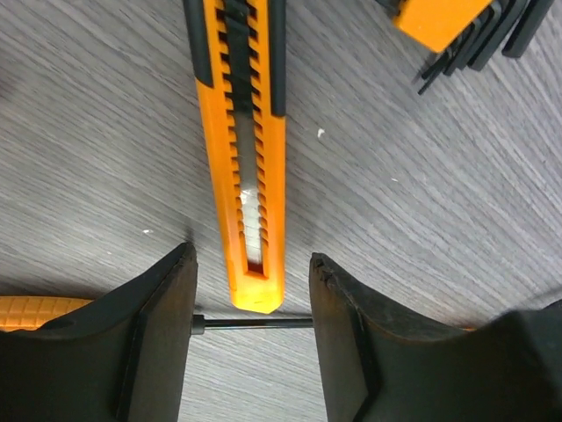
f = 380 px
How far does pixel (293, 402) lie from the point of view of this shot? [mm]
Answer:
238
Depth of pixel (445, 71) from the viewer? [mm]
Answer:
114
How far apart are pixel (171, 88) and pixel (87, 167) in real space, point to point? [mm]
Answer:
39
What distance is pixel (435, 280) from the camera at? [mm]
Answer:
185
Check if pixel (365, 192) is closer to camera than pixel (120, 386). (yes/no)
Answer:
No.
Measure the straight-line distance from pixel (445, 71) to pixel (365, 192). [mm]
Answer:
49
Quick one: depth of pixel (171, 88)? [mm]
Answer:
110
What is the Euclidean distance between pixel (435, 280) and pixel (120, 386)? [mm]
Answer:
157
